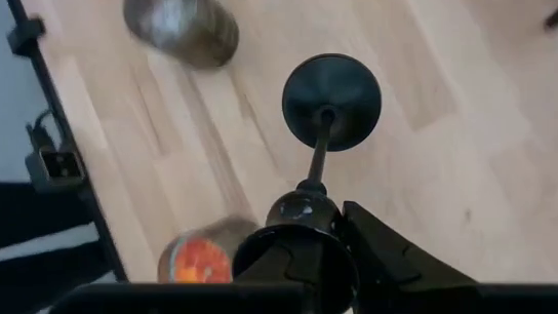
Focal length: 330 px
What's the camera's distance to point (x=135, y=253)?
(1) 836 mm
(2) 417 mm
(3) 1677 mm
2
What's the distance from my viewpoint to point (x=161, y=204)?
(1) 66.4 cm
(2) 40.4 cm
2
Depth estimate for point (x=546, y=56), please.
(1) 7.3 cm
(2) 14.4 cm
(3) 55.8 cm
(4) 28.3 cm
4
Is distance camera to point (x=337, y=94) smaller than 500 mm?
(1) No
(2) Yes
2
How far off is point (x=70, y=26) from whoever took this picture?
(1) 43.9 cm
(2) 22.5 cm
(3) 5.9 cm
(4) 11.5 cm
1
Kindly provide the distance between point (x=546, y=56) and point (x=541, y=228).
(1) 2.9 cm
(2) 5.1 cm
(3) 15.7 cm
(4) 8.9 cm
3
